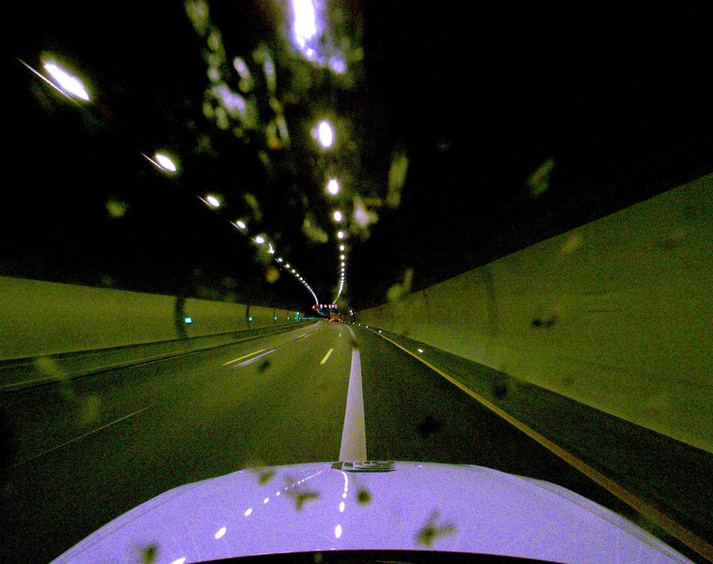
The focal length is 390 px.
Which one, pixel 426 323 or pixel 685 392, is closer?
pixel 685 392

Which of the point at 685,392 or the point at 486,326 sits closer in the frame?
the point at 685,392

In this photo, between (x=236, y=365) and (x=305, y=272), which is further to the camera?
(x=305, y=272)

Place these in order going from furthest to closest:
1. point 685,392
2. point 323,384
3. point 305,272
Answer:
point 305,272 → point 323,384 → point 685,392

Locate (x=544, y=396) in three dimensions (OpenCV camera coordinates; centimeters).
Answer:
(353, 213, 716)

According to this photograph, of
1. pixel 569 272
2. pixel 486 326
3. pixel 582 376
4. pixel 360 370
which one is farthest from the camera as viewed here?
pixel 486 326

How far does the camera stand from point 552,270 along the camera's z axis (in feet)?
25.6

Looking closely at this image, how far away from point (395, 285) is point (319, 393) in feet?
74.9

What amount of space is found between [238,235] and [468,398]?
78.0 ft

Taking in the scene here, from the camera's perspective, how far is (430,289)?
20013 mm

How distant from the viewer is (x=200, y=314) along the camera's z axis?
32330 mm

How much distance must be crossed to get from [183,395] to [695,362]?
319 inches

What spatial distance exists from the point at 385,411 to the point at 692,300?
4.28 m

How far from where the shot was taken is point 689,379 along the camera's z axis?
14.9 ft

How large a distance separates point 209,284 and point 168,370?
22276mm

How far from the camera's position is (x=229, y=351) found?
1714 centimetres

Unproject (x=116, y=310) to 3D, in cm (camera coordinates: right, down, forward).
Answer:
(-1287, 154, 2075)

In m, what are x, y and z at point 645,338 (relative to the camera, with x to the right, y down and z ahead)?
(4.02, 0.78, 5.35)

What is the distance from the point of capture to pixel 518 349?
9.50 meters

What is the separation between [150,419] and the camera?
573cm

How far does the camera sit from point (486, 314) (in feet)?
39.6

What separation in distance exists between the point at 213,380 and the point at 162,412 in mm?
3124

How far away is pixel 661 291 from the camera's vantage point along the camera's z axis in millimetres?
5135
